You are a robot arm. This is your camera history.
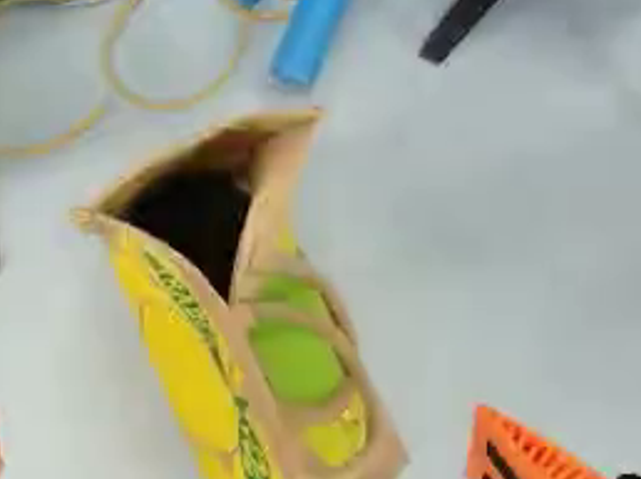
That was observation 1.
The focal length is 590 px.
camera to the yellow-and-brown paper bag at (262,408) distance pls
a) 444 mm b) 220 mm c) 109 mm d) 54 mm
a
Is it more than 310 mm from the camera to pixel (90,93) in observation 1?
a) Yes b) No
a
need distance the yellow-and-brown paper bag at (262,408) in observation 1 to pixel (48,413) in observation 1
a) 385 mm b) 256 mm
a
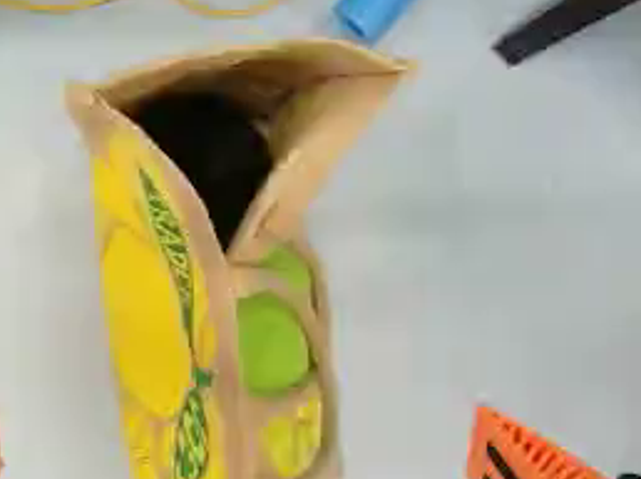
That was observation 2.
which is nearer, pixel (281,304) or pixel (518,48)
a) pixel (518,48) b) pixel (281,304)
b
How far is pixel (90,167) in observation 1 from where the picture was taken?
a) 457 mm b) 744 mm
b
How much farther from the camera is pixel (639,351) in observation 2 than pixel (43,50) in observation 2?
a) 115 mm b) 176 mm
b
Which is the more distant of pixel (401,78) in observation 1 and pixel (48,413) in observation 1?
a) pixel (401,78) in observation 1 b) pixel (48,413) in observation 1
a
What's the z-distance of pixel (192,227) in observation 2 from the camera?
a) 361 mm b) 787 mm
a
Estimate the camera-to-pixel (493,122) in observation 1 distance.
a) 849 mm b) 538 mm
a
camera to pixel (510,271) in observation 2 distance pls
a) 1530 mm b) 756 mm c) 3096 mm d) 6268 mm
b
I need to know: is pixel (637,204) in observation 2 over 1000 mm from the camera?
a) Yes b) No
b
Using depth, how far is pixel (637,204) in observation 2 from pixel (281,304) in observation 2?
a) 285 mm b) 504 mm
b
